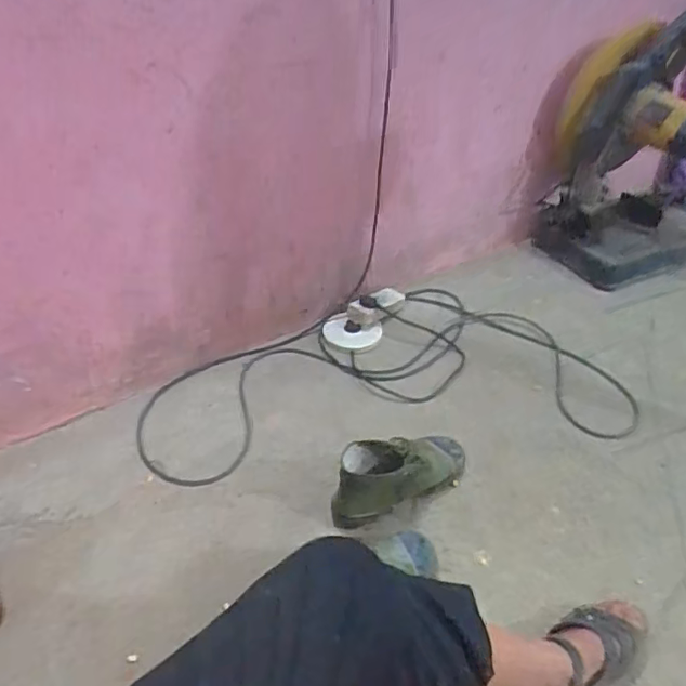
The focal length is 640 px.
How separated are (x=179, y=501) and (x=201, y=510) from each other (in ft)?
0.141

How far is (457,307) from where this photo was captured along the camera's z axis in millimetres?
1495

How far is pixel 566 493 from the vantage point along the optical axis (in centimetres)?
105.4

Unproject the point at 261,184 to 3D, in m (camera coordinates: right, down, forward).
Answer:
(-0.159, -0.308, 1.248)

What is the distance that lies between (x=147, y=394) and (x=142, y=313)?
0.162 m

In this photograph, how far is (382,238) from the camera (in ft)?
5.145

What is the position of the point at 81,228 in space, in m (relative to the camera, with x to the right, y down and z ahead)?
(-0.411, -0.179, 1.010)

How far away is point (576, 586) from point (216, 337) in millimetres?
779

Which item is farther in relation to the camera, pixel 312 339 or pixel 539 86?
pixel 539 86

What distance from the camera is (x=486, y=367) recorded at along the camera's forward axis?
1.331 metres

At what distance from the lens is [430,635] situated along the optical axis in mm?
535

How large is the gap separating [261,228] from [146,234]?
9.86 inches

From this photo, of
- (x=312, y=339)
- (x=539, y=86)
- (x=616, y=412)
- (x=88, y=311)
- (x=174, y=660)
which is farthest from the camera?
(x=539, y=86)

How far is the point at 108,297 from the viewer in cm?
109.7

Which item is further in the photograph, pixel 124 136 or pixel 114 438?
pixel 114 438

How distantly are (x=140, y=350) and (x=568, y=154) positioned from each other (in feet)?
3.766

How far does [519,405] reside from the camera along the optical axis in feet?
4.039

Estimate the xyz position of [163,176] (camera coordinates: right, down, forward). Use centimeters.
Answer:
(-30.2, -28.1, 108.5)

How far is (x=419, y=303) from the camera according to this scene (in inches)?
58.95

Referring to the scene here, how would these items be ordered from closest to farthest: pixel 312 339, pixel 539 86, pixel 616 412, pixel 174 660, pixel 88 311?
1. pixel 174 660
2. pixel 88 311
3. pixel 616 412
4. pixel 312 339
5. pixel 539 86

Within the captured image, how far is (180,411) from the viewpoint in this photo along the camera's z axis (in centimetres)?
118.9

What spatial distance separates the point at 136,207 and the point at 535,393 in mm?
814

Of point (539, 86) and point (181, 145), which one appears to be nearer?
point (181, 145)
